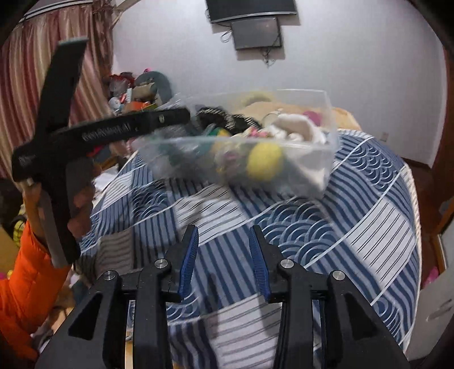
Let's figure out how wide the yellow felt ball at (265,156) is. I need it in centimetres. 3.5 cm
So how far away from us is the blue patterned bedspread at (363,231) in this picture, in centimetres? 13.0 cm
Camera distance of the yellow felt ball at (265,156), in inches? 6.4 in
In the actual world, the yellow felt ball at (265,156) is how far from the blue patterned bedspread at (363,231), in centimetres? 12.8 cm
